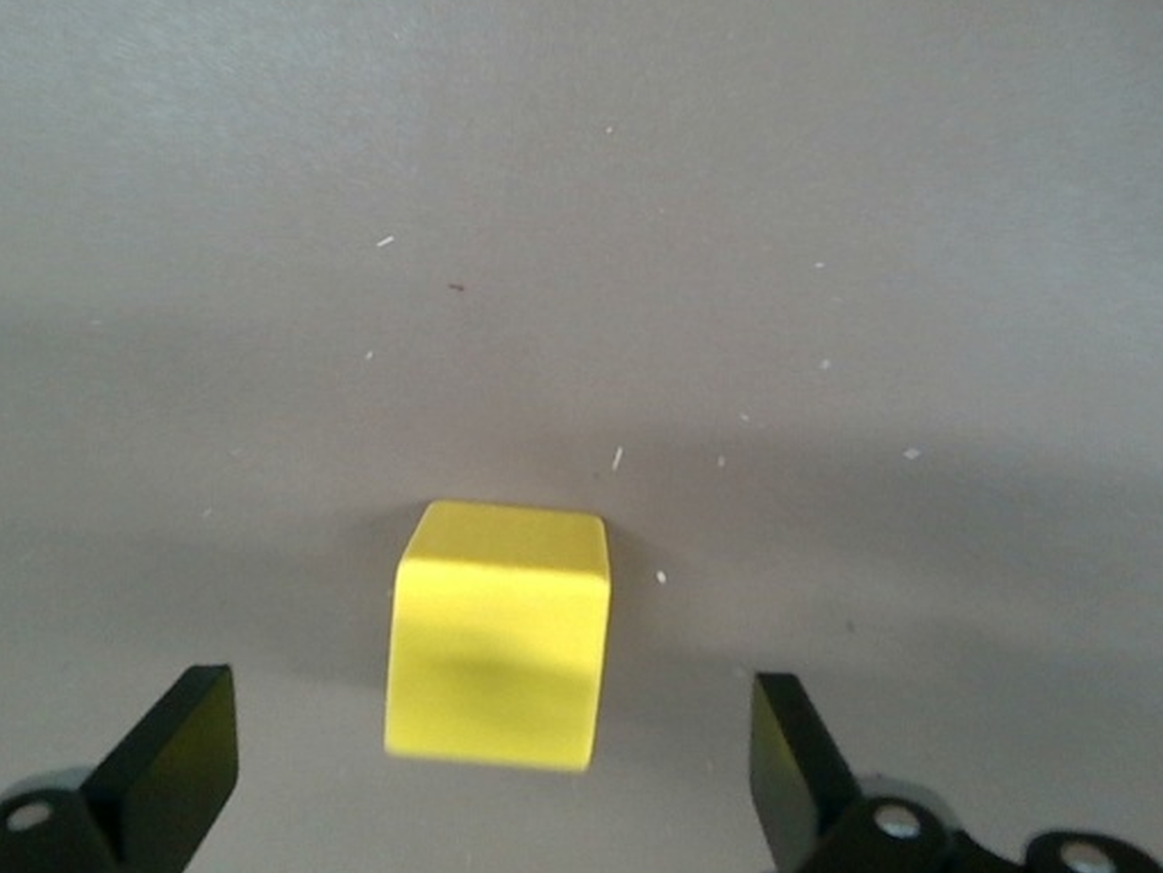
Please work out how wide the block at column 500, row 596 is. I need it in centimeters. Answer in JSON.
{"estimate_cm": 4.9}
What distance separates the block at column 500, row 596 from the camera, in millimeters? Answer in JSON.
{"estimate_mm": 204}
